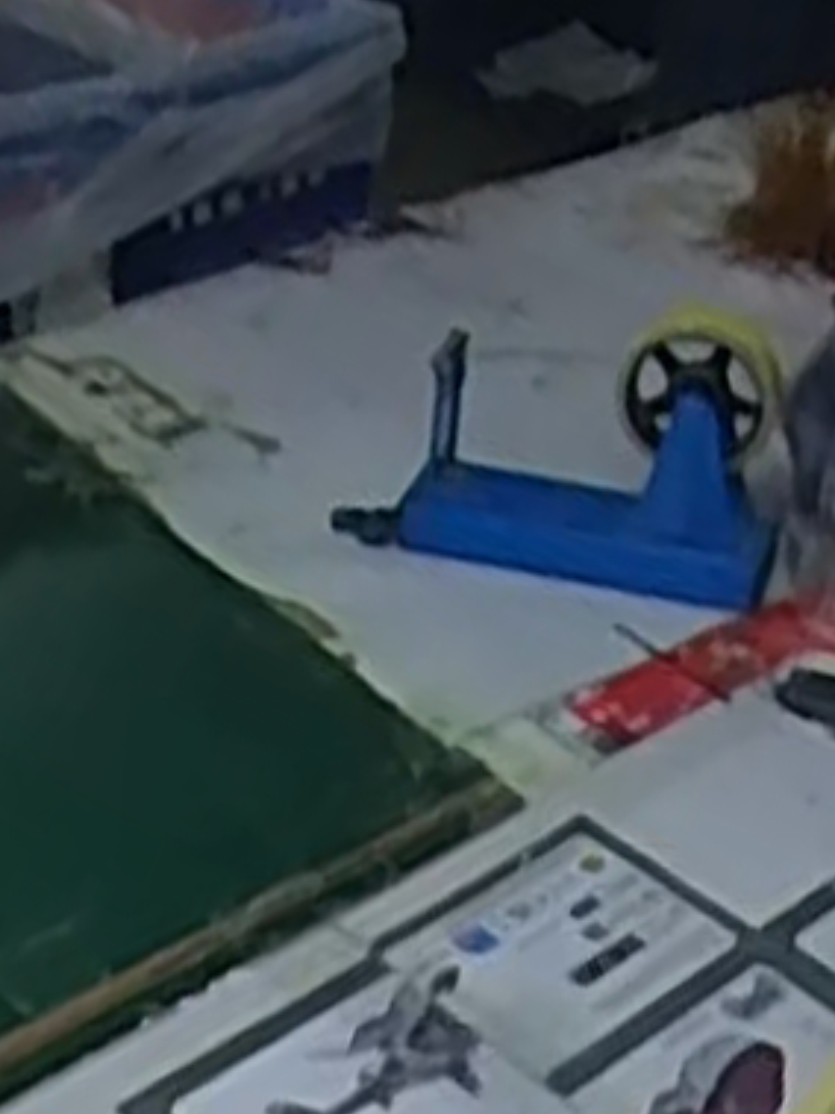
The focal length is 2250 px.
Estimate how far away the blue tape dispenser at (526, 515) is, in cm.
123.2
